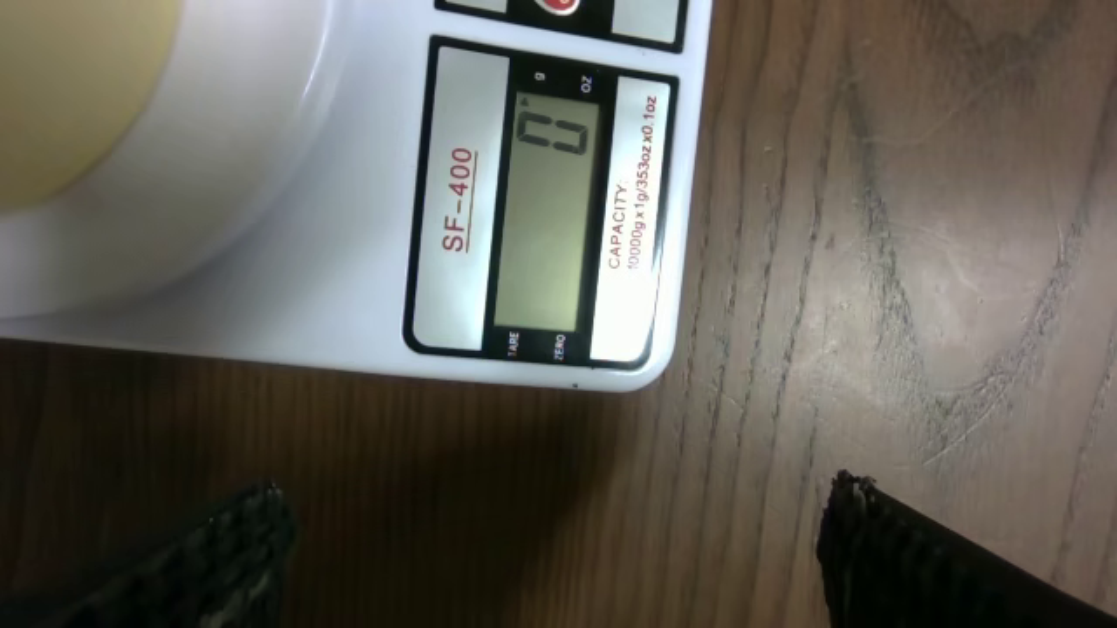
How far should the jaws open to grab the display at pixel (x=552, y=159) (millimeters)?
19 mm
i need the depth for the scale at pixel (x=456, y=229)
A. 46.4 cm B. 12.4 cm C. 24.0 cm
B
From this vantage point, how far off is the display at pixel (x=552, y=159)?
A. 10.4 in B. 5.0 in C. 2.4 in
B
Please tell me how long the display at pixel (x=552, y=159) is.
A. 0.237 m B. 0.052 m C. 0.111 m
B
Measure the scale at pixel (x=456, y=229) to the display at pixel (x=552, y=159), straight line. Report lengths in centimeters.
2.7 cm
